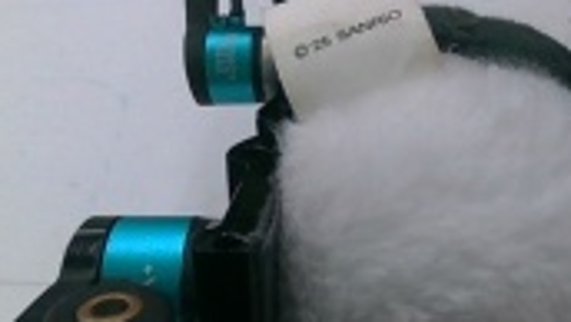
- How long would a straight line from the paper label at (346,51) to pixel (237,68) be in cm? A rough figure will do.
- 4 centimeters
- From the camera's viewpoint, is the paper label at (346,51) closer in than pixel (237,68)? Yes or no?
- Yes
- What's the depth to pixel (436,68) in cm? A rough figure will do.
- 9 centimeters
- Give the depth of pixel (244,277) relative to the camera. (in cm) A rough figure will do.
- 7 centimeters
